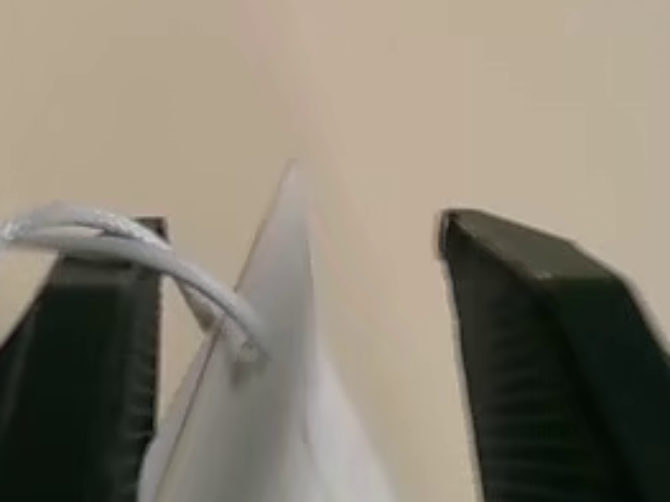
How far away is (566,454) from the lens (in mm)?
72

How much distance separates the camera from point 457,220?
10.0 centimetres

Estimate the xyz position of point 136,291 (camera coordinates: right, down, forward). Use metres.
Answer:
(-0.016, 0.003, 0.080)

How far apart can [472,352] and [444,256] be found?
0.039 ft

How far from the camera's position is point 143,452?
0.08 m

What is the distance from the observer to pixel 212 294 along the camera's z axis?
0.323ft

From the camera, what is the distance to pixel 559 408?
0.07 m

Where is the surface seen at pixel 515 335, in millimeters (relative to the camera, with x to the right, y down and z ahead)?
(14, 6, 82)

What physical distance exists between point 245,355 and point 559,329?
1.53 inches

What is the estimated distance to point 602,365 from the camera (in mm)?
71

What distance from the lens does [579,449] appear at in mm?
70

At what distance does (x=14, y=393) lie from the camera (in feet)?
0.22

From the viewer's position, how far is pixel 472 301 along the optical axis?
0.313ft

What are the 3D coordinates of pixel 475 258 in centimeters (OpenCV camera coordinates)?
(1.3, 0.0, 9.3)
